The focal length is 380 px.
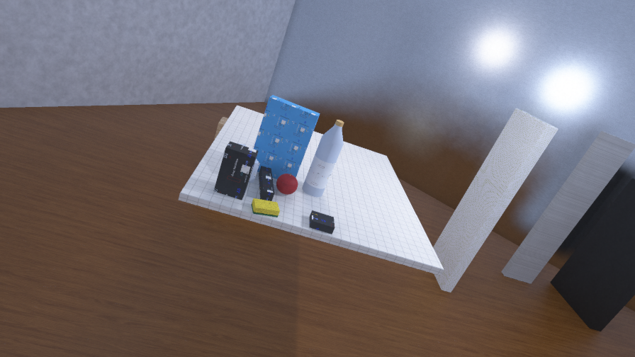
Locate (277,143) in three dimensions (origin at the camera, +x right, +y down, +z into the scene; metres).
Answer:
(-0.154, -0.135, 1.460)

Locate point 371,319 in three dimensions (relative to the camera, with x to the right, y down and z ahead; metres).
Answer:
(0.312, 0.824, 2.207)

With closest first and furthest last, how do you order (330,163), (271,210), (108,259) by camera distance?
(271,210) < (330,163) < (108,259)

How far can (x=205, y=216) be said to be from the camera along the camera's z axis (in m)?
2.521

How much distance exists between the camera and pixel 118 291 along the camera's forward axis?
1.771m

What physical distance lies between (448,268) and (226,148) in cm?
210.4

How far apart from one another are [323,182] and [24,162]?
2.043 meters

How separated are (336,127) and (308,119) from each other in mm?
110

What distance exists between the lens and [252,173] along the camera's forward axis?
54.96 inches

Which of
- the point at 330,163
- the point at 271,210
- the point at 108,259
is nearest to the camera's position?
the point at 271,210

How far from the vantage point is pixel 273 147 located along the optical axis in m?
1.469

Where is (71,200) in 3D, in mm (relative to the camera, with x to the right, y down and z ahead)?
(-1429, 130, 2198)

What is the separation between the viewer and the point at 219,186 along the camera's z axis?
4.148 feet

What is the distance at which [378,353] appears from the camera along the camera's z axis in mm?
2003

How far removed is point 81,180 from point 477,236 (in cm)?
259.3

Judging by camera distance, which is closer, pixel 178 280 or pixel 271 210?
pixel 271 210

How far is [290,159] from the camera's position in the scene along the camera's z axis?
147.8 centimetres

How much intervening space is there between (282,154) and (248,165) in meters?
0.264

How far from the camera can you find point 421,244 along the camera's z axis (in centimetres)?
146.7

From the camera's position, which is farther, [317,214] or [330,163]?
[330,163]

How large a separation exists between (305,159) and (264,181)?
464mm

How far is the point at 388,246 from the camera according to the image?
4.453 feet

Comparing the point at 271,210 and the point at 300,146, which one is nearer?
the point at 271,210
